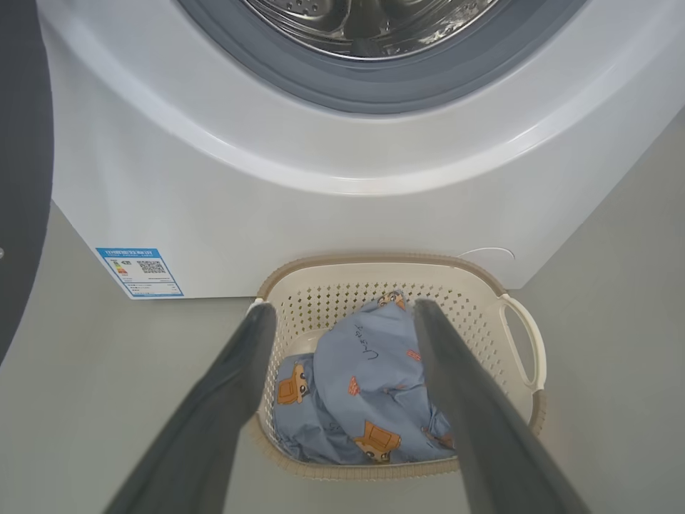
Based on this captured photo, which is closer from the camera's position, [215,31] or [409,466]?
[215,31]

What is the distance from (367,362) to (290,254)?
0.490 feet

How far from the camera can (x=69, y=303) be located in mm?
473

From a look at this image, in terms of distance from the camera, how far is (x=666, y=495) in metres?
0.410

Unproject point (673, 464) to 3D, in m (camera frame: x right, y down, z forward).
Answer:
(0.427, 0.268, 0.433)

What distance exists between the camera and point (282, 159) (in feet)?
1.067

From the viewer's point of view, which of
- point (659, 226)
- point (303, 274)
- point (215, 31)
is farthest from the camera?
point (659, 226)

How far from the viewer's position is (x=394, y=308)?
43.9 centimetres

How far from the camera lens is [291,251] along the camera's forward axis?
41.3 cm

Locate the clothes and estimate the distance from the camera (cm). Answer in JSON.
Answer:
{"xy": [361, 386], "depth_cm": 35.9}

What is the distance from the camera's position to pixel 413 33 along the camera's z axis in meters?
0.279

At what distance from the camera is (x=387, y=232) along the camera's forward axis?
0.402 m

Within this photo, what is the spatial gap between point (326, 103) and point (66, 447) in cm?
44.1

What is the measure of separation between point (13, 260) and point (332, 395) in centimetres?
27.5

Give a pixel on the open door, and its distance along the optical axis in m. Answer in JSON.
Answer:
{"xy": [5, 215], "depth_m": 0.180}

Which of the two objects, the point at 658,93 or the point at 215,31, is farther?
the point at 658,93

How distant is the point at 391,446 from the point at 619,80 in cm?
38.1

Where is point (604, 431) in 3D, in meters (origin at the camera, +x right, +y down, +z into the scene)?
(0.342, 0.229, 0.450)

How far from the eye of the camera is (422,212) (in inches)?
15.04
